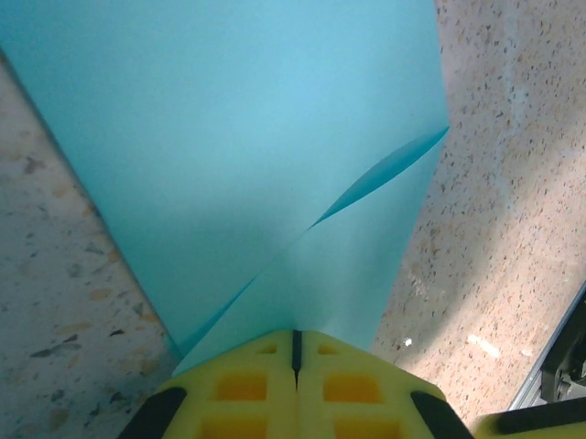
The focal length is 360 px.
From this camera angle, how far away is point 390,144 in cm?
10.0

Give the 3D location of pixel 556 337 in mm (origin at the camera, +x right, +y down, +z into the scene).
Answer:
(217, 98, 291)

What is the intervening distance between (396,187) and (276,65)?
2.10 inches

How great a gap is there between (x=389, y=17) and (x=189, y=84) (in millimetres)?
56

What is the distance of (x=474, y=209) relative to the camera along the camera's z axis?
0.467ft

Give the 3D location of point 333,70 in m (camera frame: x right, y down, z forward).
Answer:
(0.009, -0.034, 0.081)

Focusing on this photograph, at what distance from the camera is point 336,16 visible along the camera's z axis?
0.078 m

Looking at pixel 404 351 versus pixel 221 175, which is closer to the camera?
pixel 221 175

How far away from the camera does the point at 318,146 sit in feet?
0.276

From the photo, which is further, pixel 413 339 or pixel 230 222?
pixel 413 339

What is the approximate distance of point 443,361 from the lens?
0.161 meters

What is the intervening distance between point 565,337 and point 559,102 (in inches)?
8.74

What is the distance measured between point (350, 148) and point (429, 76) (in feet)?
0.122

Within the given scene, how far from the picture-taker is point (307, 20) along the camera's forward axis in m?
0.074

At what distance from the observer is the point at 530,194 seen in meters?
0.177

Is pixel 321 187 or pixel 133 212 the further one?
pixel 321 187

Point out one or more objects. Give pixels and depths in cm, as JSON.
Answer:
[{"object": "counter", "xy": [513, 183], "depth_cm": 16.0}, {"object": "half-folded blue paper", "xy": [239, 137], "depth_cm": 7.1}]

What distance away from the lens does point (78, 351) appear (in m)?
0.062
